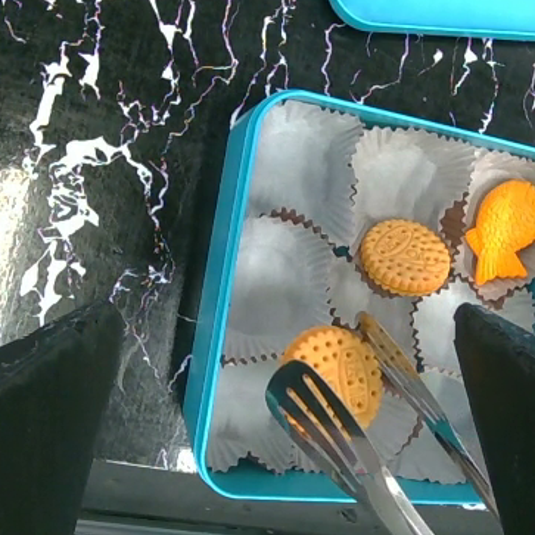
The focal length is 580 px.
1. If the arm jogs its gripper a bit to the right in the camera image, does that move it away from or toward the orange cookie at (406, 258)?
toward
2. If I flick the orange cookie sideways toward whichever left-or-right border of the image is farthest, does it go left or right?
left
